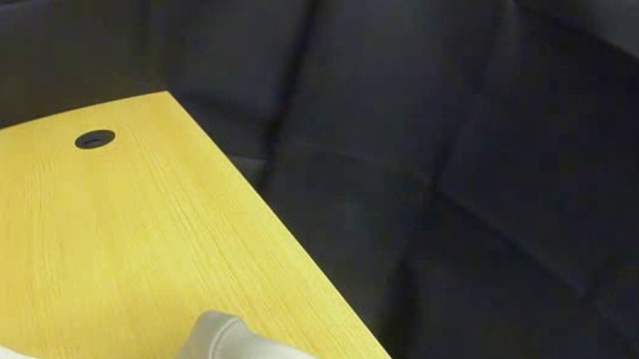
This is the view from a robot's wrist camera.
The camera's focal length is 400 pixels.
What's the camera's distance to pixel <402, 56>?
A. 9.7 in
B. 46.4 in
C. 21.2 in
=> C
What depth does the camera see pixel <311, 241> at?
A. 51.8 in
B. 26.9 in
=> B
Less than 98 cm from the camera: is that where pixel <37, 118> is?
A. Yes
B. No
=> A
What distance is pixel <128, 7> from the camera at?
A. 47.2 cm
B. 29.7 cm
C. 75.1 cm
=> A
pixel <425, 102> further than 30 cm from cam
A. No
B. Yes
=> B
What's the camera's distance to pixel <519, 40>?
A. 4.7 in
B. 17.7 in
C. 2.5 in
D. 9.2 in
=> B
